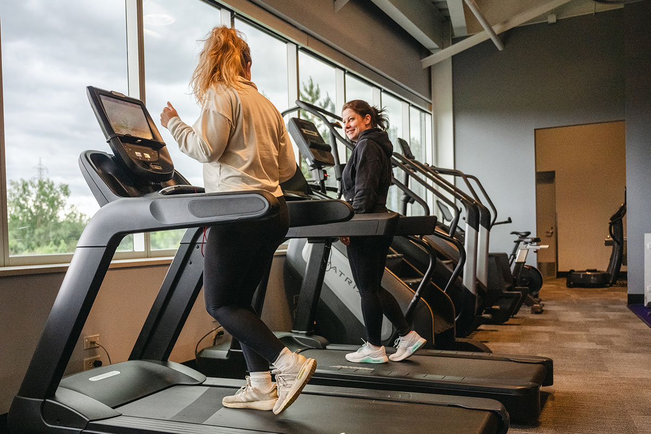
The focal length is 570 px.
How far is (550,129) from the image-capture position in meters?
10.7

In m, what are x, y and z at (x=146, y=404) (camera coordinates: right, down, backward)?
(-0.73, 0.76, -2.30)

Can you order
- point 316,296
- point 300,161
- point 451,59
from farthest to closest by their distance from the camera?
point 451,59 → point 300,161 → point 316,296

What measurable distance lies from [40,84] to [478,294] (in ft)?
11.5

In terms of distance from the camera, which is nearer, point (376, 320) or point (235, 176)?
point (235, 176)

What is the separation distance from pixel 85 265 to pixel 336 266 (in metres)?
2.12

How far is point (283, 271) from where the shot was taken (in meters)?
4.57

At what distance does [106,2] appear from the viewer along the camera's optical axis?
351cm

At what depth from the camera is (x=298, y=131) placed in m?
4.01

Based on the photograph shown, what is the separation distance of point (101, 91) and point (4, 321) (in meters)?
1.14

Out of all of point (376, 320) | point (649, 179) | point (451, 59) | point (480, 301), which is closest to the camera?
point (376, 320)

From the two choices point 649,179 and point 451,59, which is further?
point 451,59

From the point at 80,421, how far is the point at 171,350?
0.69 m

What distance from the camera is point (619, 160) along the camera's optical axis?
10.3 metres

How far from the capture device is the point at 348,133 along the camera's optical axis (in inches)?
127

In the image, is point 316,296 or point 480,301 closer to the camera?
point 316,296

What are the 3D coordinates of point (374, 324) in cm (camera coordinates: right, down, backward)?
(26, 56, -298)

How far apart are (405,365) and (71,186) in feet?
6.99

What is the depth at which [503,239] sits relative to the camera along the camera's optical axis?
8.91 m

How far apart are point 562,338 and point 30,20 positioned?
4395 millimetres

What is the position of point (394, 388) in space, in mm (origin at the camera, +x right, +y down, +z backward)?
(334, 832, -2752)

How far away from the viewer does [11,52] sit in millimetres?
2914

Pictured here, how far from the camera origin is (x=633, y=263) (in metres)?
6.64
